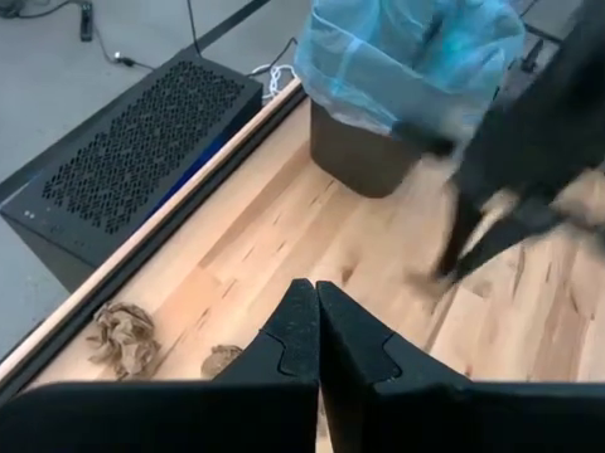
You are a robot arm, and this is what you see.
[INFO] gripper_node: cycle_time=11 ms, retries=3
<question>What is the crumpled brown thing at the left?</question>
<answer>It looks like a crumpled piece of brown paper.</answer>
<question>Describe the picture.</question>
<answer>A wrist camera view shows black gripper fingers over a wooden tabletop with crumpled brown paper, a bin lined with a blue bag, a black perforated box beyond the table edge, and another blurry dark gripper on the right.</answer>
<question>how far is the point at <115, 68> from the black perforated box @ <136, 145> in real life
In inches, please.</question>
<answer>47</answer>
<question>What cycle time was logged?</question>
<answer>The logged cycle time was 11 ms.</answer>
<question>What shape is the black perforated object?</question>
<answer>A rectangular box</answer>
